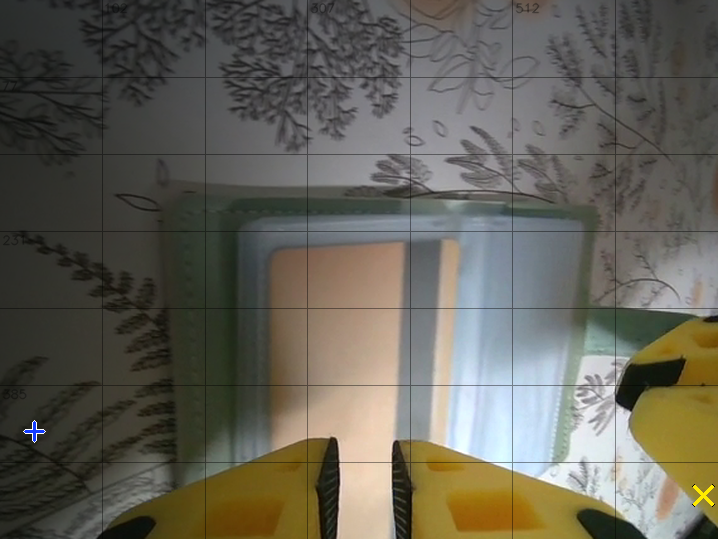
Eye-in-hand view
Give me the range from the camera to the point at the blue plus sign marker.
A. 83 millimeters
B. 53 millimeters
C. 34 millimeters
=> A
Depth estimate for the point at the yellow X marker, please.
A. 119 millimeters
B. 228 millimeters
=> A
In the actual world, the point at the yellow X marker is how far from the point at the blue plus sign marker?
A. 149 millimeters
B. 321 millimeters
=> A
